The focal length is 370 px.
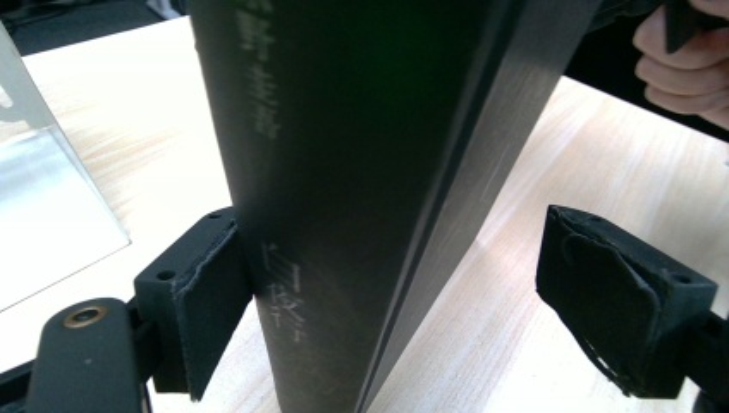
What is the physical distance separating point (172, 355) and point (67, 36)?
200.8cm

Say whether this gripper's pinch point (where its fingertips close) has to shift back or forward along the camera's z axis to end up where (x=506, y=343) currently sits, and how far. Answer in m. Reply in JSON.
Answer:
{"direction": "forward", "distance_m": 0.083}

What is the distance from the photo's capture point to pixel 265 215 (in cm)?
6.0

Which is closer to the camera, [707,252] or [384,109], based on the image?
[384,109]

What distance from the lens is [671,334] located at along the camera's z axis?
66 millimetres

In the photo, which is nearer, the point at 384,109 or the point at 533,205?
the point at 384,109

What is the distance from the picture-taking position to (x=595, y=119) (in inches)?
14.25

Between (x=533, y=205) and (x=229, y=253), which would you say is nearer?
(x=229, y=253)

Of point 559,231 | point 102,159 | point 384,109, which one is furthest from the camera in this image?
point 102,159

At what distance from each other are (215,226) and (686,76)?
0.23 meters

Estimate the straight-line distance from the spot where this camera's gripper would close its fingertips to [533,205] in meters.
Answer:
0.19

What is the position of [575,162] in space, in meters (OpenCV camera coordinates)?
(0.176, -0.037, 0.309)

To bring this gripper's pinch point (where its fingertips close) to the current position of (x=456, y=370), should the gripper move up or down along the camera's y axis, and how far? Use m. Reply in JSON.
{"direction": "down", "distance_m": 0.074}

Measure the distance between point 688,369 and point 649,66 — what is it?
195 millimetres

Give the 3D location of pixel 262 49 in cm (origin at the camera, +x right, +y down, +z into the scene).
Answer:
(-1.1, -1.7, 4.1)

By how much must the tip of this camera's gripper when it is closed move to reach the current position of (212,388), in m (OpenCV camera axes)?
(-0.078, 0.074, 0.053)

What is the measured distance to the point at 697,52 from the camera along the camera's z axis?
0.18m

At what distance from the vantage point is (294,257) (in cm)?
6.4

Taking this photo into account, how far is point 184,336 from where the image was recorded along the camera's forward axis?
2.65 inches

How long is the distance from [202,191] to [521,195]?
225 millimetres

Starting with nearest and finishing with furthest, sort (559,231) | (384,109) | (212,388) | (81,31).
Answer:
1. (384,109)
2. (559,231)
3. (212,388)
4. (81,31)

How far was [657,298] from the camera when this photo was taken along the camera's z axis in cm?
6.6

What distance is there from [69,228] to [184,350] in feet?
0.65

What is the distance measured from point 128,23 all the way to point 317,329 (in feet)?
6.79

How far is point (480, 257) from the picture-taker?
0.765 feet

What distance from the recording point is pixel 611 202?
0.919ft

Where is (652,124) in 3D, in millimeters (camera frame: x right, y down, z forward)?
(286, -81, 366)
